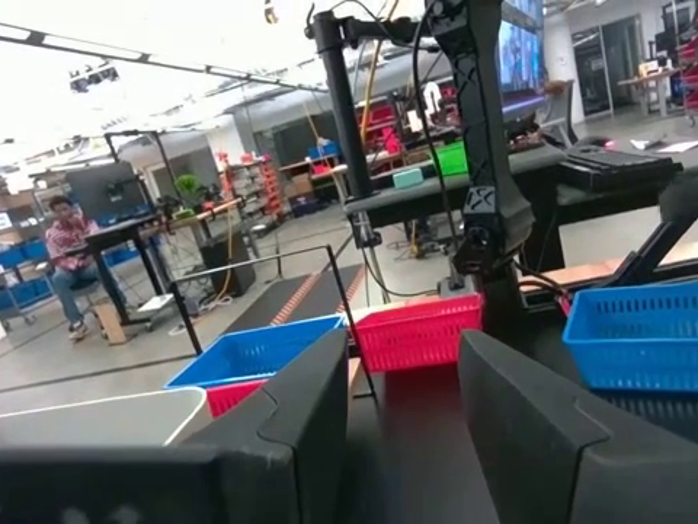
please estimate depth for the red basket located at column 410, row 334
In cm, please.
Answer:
About 54.2 cm from the camera.
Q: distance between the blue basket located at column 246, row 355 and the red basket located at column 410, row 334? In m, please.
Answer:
About 0.195 m.
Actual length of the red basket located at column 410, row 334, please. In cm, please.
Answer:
13.9 cm or so.
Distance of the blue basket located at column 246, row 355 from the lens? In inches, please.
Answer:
Looks like 21.9 in.
